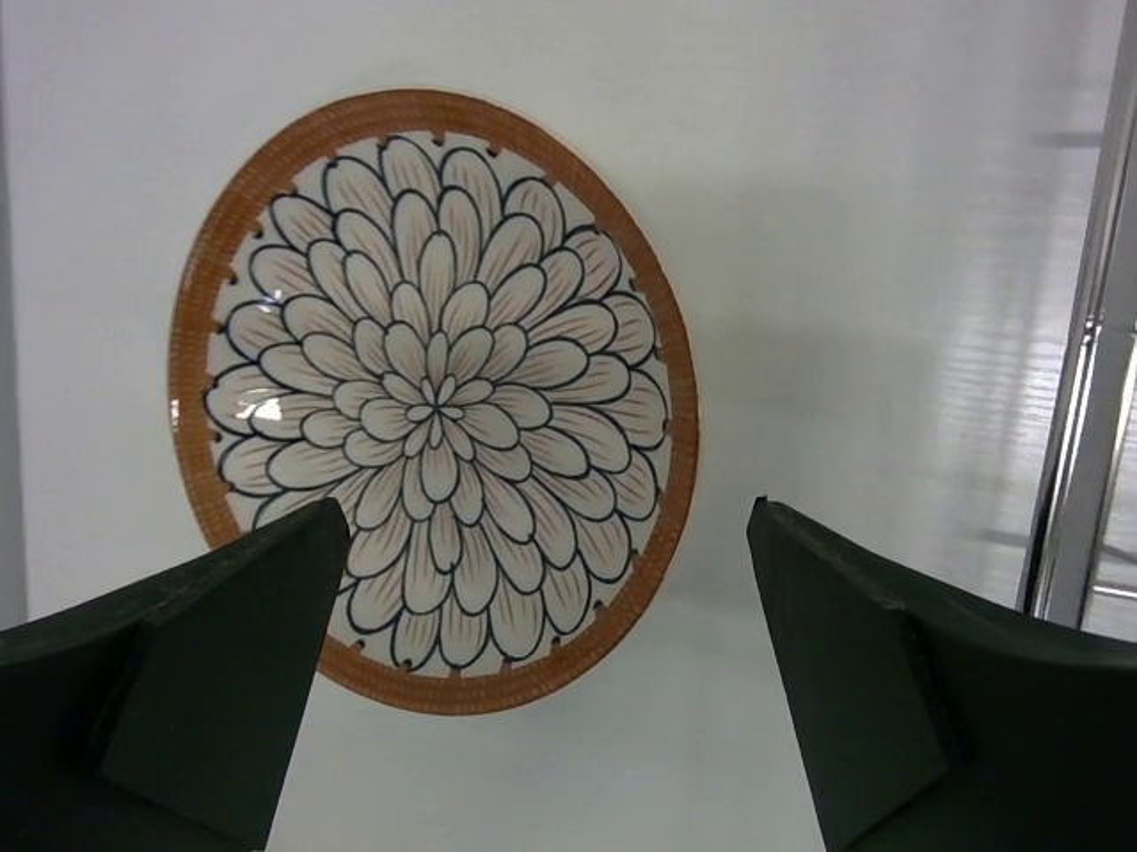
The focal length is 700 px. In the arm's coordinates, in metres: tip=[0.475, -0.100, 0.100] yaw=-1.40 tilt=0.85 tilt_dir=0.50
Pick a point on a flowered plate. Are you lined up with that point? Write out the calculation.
Flowered plate: at (429, 323)
Where the gripper would land if lowered vertically: (635, 468)
Gap right in the picture ≈ -0.080 m
Gap up in the picture ≈ 0.048 m
Picture right, in the arm's axes = (cos(yaw), sin(yaw)) = (cos(-1.40), sin(-1.40)) = (0.170, -0.985)
Picture up, in the arm's axes = (-sin(yaw), cos(yaw)) = (0.985, 0.170)
Move = gap right × picture right + gap up × picture up = -0.080 × (0.170, -0.985) + 0.048 × (0.985, 0.170) = (0.034, 0.087) m
Goal = tip + move = (0.475, -0.100) + (0.034, 0.087) = (0.509, -0.013) m
Distance to move = √(0.034² + 0.087²) = 0.093 m
Lined up (within 0.02 m)? 0.093 ≥ 0.02, so no
